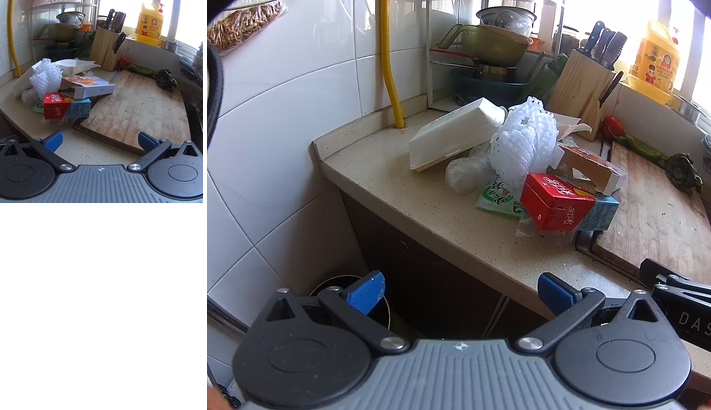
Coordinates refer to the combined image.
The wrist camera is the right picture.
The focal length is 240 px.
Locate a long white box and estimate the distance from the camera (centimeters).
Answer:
[454, 136], 30.4 centimeters

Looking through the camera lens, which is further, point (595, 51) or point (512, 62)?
point (512, 62)

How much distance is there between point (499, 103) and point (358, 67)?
0.35 metres

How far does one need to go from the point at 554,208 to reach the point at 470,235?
101 millimetres

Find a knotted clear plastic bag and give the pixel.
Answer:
(466, 172)

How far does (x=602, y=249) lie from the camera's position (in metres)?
0.23

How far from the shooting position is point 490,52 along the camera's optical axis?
1.507 feet

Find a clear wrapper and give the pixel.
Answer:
(526, 225)

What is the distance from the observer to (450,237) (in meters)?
0.27

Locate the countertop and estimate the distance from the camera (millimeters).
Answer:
(383, 176), 344 millimeters

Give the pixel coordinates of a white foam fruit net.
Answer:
(524, 143)

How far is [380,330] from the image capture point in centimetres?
6.5

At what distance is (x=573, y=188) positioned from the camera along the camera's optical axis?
0.24m

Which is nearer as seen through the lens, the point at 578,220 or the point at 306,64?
the point at 578,220

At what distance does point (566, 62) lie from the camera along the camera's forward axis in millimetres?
429

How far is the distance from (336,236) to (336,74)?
36.6 centimetres

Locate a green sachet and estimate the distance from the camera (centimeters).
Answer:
(499,199), 30.8 centimeters

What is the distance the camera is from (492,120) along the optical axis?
0.28 metres

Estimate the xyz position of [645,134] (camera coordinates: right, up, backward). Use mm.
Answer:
(509, 228, -469)

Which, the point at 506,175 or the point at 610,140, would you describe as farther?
the point at 610,140

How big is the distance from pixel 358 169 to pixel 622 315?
38.9 centimetres

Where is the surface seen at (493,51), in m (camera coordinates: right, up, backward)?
(0.078, 0.395, -0.455)

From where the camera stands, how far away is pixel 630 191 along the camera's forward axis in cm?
32.1
